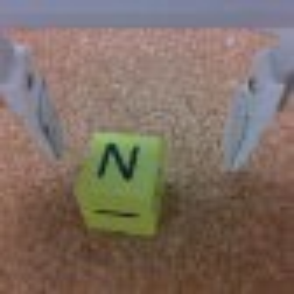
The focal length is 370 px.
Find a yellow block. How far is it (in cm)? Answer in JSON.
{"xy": [120, 187], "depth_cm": 15.9}
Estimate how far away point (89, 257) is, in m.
0.174
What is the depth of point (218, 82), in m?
0.252
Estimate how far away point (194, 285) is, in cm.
16.3
